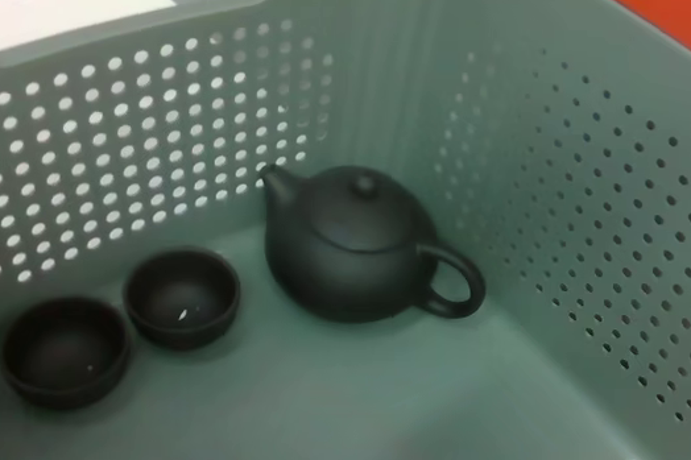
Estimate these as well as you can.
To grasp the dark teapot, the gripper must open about 83 mm.
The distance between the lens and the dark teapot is 345 mm.
